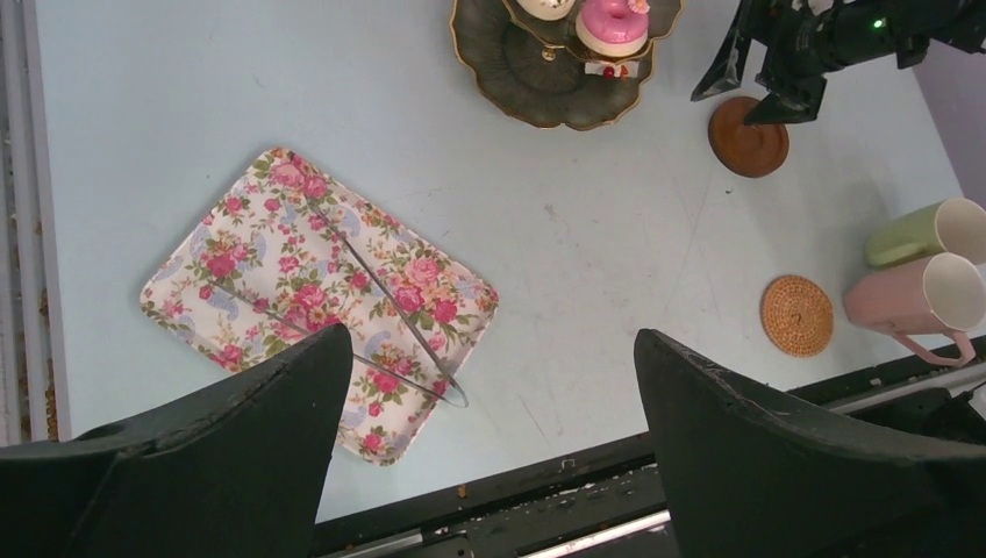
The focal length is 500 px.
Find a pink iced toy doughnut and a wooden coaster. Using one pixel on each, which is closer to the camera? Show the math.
Pink iced toy doughnut: at (604, 26), depth ≈ 46.2 cm
Wooden coaster: at (795, 307), depth ≈ 60.2 cm
Compare the depths: 46.2 < 60.2
Closer to the camera: pink iced toy doughnut
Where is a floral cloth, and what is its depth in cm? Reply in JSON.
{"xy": [262, 249], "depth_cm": 51.1}
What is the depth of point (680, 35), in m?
0.663
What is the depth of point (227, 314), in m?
0.492
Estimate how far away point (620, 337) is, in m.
0.559
